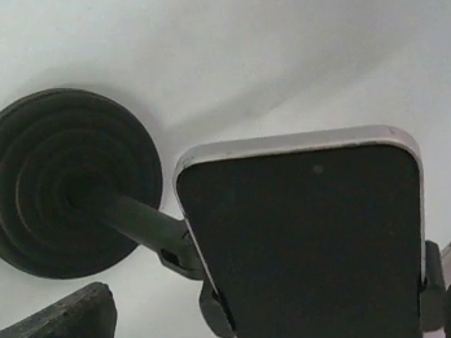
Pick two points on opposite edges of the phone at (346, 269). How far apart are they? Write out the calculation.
Actual span ≈ 6.9 cm
Endpoints: (207, 274), (423, 267)
Apparent span = √((423 − 207)² + (274 − 267)²) = 216 px
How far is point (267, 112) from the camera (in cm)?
41.5
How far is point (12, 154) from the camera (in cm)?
29.8
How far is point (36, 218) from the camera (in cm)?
31.1
